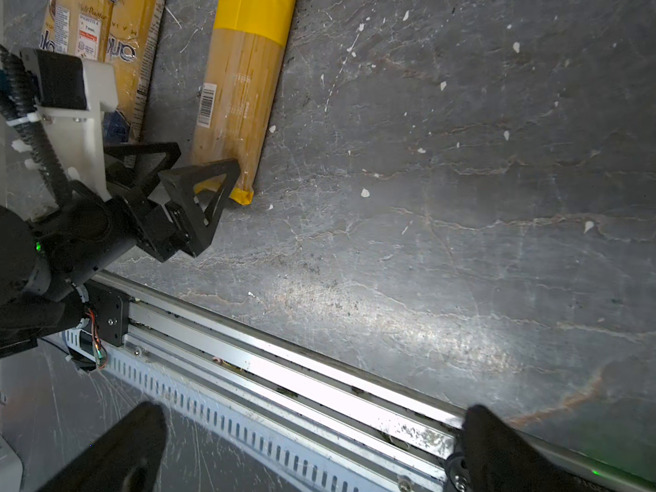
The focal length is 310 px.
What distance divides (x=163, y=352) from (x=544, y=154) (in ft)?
1.44

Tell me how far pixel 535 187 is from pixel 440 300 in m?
0.10

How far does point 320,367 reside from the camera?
308mm

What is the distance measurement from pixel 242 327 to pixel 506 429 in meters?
0.30

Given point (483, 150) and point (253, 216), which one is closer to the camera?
point (483, 150)

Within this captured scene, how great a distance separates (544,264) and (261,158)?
25.8 centimetres

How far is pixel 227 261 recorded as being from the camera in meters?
0.34

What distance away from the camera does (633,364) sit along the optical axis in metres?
0.22

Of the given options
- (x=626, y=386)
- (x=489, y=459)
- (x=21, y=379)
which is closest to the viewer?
(x=489, y=459)

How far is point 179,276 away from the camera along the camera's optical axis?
0.37 meters

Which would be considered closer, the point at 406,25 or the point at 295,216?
the point at 406,25

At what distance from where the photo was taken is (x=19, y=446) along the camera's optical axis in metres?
0.56

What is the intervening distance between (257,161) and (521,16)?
234mm

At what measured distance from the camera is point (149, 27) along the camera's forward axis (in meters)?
0.33

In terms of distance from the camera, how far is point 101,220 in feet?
0.76

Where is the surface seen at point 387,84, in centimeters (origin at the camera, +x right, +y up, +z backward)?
(4.9, 12.6, -25.9)

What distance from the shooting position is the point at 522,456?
0.249 feet

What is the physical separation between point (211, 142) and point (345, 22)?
15.9cm

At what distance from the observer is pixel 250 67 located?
0.28m

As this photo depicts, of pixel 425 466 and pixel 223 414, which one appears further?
pixel 223 414

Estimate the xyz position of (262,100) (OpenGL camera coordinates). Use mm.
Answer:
(-63, 130, -288)

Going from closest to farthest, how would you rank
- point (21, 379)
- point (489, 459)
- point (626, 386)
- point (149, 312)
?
point (489, 459)
point (626, 386)
point (149, 312)
point (21, 379)

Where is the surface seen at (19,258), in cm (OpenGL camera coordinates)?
(-16.3, -0.6, -15.6)
